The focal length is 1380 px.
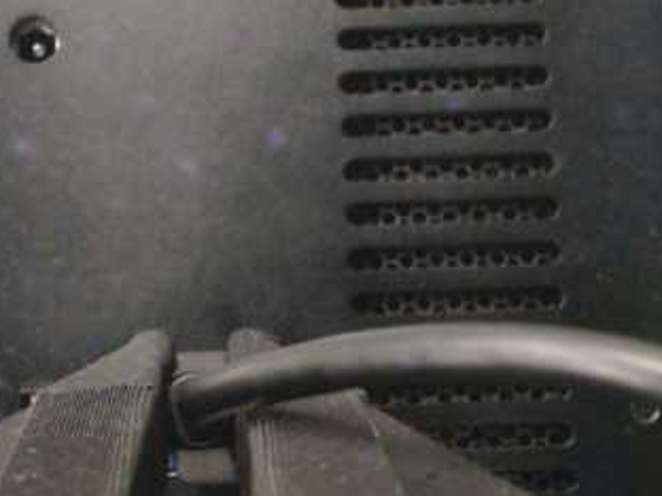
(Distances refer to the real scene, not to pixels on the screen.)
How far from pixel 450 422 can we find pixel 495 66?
5.1 centimetres

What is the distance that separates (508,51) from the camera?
0.656ft

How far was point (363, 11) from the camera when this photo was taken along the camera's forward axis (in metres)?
0.200

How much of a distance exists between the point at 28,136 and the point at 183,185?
0.075 ft

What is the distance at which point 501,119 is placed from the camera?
0.656ft

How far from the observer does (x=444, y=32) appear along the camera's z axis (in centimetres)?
20.1

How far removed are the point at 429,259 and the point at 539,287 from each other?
1.6 cm

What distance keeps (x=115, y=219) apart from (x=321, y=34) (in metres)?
0.039

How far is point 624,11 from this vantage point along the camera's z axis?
0.203 metres

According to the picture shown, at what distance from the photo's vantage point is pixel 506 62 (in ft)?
0.654

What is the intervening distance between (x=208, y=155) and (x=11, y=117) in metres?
0.028

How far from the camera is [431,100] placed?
19.7 cm

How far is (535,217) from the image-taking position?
0.197m

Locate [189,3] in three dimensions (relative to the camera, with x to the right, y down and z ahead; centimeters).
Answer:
(-2.0, -3.5, 19.8)

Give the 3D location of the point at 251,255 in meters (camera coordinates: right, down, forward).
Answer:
(-0.011, 0.001, 0.191)

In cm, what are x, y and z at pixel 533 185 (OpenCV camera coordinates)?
(2.8, -0.9, 19.7)

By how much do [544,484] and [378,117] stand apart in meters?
0.056

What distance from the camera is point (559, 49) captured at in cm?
20.1
